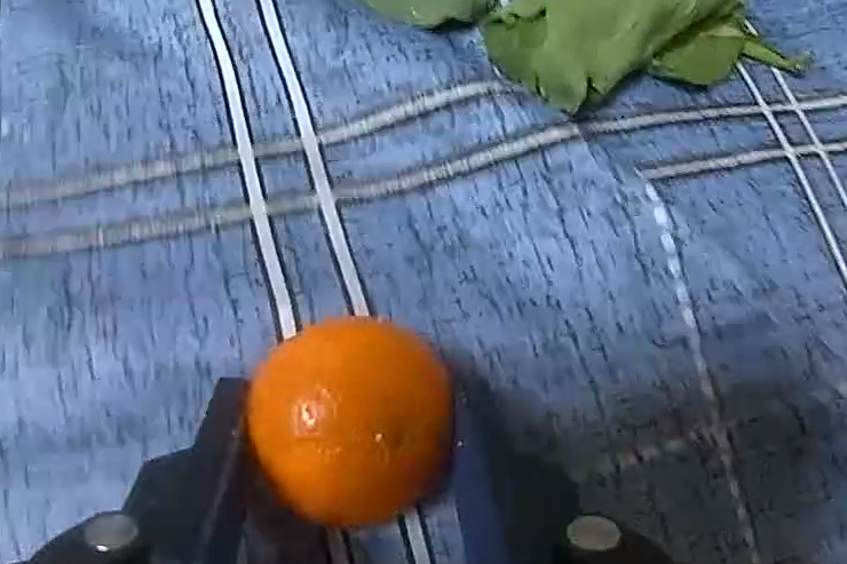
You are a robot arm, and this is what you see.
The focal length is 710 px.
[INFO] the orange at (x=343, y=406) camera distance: 10 centimeters
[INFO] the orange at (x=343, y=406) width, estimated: 3 centimeters
